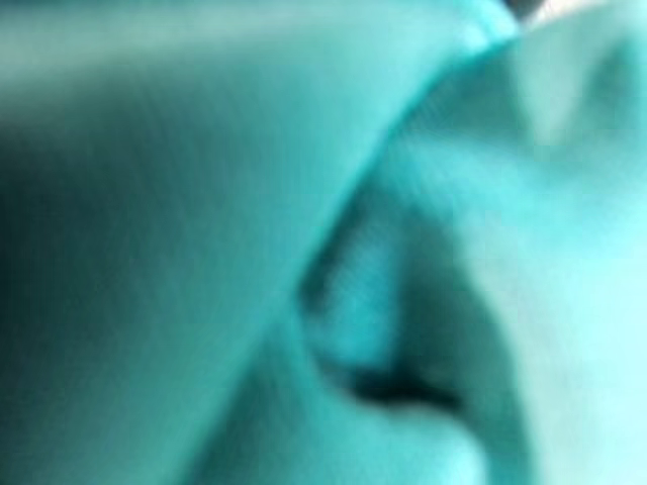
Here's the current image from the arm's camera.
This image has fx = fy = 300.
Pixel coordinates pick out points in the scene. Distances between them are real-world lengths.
(1) What's the straight distance from point [563, 272] over to point [522, 304]?
Solution: 0.5 inches
(2) Depth to point [144, 243], please.
Solution: 1.8 inches
(3) What's the camera depth reading for point [623, 464]?
Solution: 2.5 inches
(4) Range to point [240, 264]?
Solution: 2.0 inches
